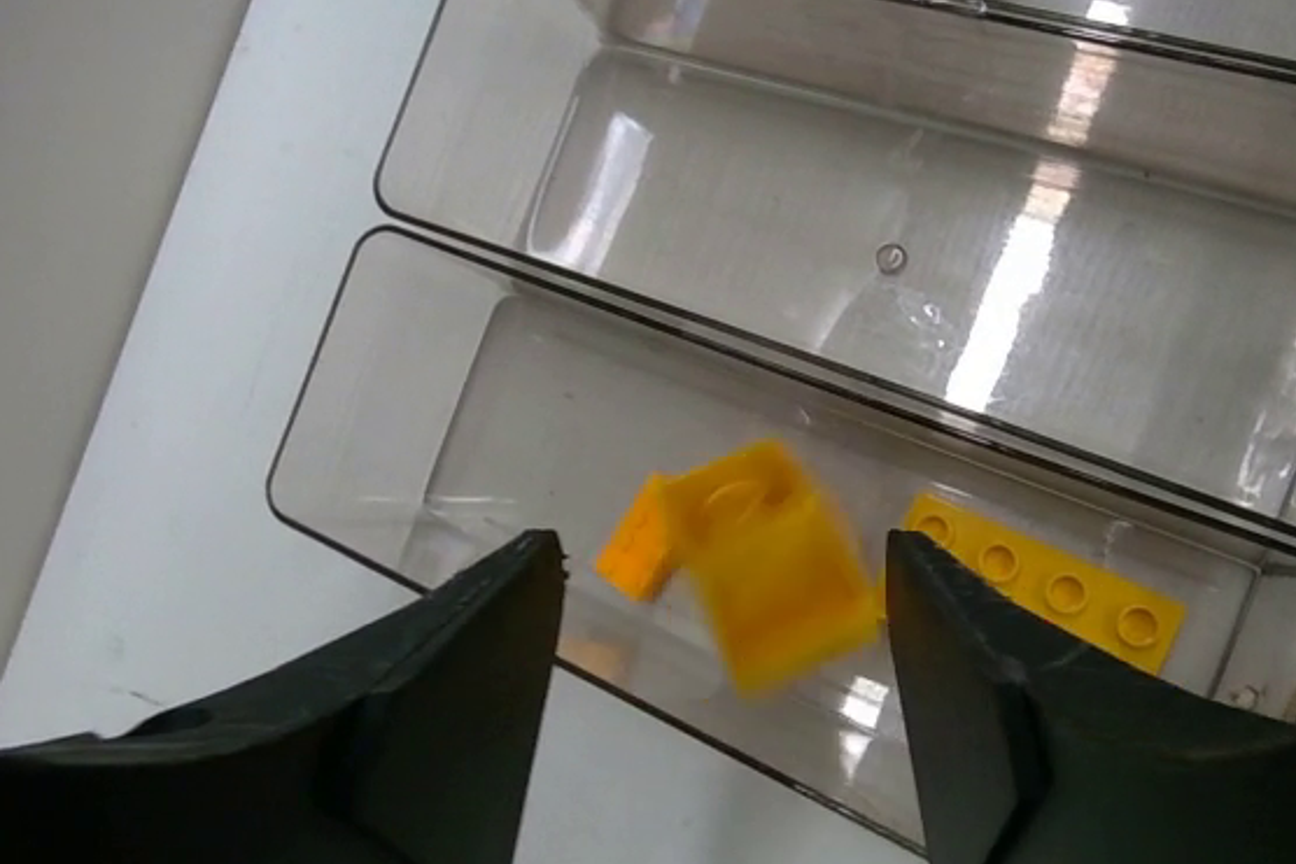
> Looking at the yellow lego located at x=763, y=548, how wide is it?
33 millimetres
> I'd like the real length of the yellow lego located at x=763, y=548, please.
51 millimetres
